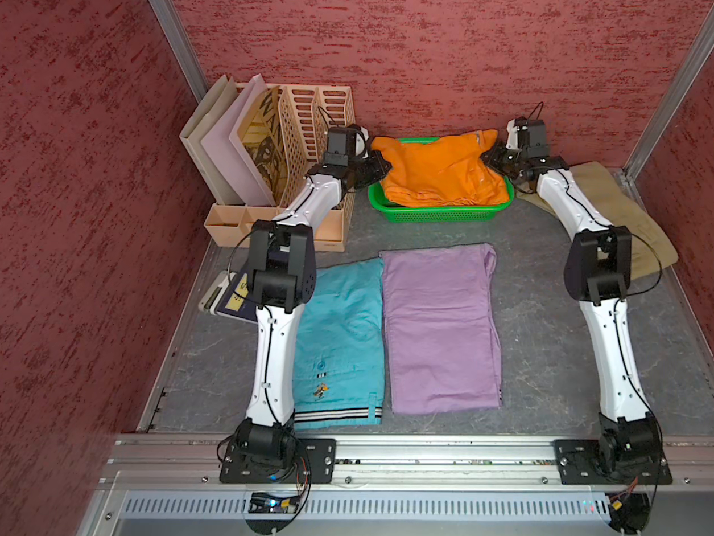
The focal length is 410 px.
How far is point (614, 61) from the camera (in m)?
0.995
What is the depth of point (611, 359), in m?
0.680
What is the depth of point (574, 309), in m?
0.958
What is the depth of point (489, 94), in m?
1.065
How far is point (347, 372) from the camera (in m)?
0.829
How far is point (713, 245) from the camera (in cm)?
93.4
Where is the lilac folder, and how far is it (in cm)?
(246, 185), 97.5 cm
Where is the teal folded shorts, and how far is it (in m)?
(339, 376), 0.823 m
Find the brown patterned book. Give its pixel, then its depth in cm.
(260, 136), 99.8 cm
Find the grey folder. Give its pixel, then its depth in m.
(192, 137), 0.868 m
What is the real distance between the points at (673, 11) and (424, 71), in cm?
56.5
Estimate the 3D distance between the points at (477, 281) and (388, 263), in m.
0.220
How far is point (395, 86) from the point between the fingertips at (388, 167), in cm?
20.5
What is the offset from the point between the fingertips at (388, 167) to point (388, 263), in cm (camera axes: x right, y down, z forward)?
0.2, 24.1, -5.2
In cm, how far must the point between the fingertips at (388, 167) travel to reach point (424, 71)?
25.2
